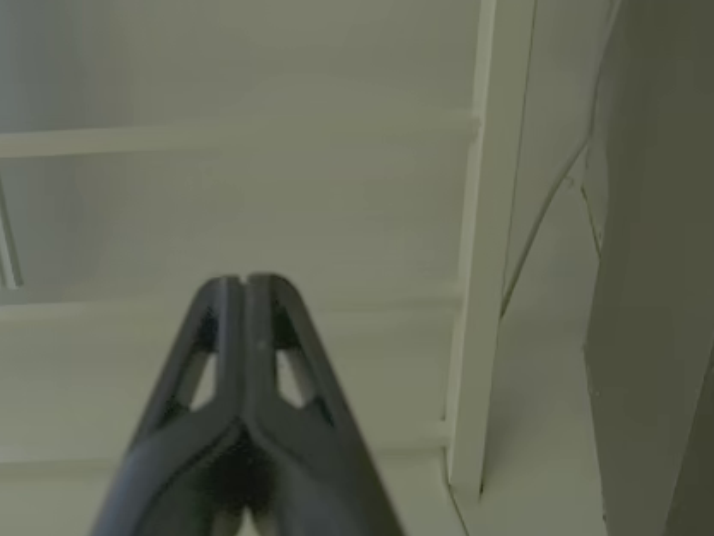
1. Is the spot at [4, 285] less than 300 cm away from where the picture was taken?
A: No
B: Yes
B: Yes
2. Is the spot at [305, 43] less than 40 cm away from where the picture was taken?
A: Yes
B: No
B: No
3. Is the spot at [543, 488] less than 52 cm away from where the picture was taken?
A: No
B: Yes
A: No
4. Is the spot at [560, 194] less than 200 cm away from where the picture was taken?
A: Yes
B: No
A: Yes
